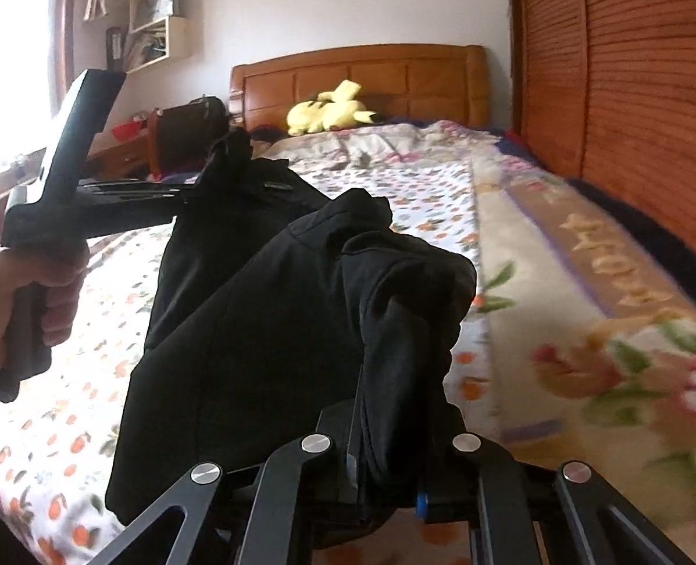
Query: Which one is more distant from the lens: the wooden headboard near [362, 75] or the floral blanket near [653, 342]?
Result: wooden headboard
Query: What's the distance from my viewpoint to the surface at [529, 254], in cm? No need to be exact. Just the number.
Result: 46
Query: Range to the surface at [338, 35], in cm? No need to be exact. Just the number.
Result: 174
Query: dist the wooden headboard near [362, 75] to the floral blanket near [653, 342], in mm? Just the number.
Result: 1945
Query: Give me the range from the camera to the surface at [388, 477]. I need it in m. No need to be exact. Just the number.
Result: 0.07
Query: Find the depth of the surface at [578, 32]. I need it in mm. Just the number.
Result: 701
